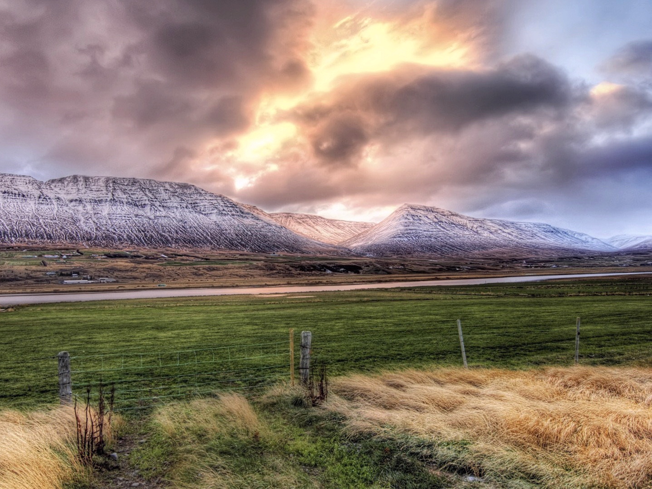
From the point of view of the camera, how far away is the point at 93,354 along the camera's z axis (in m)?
19.0

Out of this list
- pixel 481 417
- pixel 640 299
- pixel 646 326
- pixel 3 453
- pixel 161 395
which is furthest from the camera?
pixel 640 299

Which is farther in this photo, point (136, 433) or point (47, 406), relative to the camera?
point (47, 406)

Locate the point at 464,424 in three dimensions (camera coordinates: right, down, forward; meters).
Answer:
(2.52, 3.29, 7.57)

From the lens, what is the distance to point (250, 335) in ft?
79.2

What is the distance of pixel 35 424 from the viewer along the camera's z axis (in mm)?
7718

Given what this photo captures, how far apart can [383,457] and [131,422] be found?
585 cm

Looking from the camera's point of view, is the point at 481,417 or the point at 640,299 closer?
the point at 481,417

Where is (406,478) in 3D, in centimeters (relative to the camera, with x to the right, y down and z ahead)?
(115, 340, 598)

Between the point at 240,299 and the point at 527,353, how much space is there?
42.4m

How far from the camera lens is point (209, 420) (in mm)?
8396

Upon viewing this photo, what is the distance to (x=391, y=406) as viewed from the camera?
354 inches

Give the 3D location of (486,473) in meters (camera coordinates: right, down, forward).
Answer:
(2.28, 3.28, 5.94)

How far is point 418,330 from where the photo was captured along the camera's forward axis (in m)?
24.6

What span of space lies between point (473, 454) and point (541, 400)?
336 centimetres

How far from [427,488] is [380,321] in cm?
2361

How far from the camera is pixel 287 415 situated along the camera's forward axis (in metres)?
8.86

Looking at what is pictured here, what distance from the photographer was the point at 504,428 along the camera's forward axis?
7.18m

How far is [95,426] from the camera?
768cm

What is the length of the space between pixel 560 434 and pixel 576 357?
8442mm

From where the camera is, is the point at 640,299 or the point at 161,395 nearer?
the point at 161,395

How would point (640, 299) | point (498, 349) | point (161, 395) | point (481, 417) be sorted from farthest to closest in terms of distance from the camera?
point (640, 299)
point (498, 349)
point (161, 395)
point (481, 417)

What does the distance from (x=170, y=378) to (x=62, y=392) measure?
15.8 feet
